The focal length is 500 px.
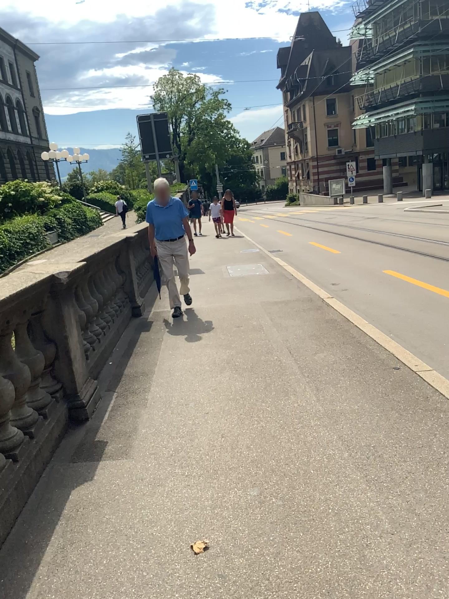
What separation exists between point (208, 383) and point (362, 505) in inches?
71.0

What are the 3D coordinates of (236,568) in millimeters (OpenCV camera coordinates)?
(50, 1080, 1958)

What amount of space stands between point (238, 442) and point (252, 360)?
4.68 feet

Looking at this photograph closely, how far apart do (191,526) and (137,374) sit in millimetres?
2103

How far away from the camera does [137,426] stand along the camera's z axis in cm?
327

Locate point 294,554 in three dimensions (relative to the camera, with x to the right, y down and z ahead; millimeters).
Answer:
(287, 1055, 2016)

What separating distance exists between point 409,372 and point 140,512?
7.55 ft

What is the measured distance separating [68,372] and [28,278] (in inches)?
34.1

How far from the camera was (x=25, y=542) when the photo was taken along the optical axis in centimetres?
219

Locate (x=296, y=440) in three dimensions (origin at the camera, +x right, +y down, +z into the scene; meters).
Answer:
(0.43, 0.86, 2.94)

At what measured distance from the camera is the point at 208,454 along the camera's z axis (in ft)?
9.36

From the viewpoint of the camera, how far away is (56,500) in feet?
8.16

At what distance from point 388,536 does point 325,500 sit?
34 cm

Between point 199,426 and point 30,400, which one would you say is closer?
point 30,400

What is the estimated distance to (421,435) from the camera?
2.84 metres

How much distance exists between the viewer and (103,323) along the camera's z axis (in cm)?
490

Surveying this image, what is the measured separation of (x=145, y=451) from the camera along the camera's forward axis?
2.92 metres

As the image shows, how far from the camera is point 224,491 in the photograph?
2479 millimetres

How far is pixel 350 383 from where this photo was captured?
12.1ft
